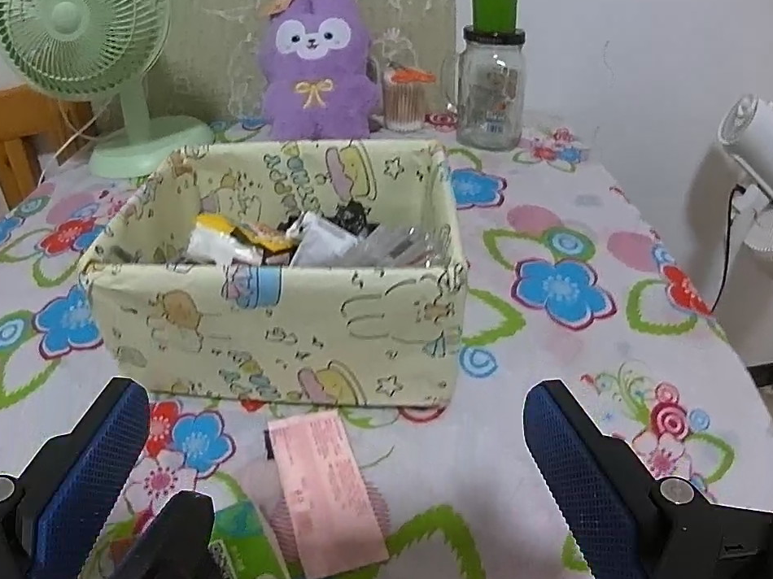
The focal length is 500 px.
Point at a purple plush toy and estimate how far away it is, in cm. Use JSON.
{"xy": [314, 48], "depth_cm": 55.5}
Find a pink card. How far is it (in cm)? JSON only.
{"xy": [337, 532], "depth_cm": 20.6}
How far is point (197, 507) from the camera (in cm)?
9.4
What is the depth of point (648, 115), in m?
0.65
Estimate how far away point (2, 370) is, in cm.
30.4
